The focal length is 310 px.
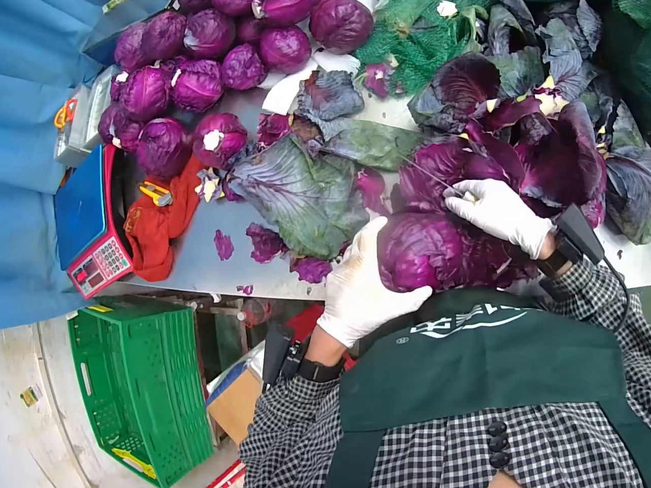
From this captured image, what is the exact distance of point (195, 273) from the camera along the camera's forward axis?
1.892ft

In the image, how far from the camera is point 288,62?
469 mm

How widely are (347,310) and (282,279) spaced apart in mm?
208

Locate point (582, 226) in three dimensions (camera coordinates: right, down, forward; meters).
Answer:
(0.266, -0.016, 0.242)

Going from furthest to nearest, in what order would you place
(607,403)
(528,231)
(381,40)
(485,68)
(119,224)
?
(119,224), (381,40), (485,68), (528,231), (607,403)

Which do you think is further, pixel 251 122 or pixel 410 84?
pixel 251 122

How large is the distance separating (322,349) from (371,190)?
0.256 m

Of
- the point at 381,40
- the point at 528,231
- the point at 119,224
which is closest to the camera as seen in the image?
the point at 528,231

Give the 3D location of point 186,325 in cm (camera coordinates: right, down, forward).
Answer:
(-45.8, 26.0, 91.1)

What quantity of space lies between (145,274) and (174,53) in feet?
1.503

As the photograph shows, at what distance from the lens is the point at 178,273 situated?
1.946 feet

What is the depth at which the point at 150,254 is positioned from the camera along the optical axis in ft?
1.907

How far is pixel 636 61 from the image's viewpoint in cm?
22.4

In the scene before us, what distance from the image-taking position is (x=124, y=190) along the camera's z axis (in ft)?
2.075

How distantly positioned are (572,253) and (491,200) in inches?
4.52

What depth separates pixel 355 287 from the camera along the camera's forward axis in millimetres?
340

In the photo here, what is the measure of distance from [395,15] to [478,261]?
0.426 meters

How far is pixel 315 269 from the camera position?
0.494 meters

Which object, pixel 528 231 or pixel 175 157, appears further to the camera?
pixel 175 157

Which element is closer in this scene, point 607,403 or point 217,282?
point 607,403

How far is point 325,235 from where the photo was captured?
479mm

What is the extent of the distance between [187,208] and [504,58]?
0.618 meters

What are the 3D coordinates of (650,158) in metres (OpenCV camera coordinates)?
(0.464, -0.125, 0.247)
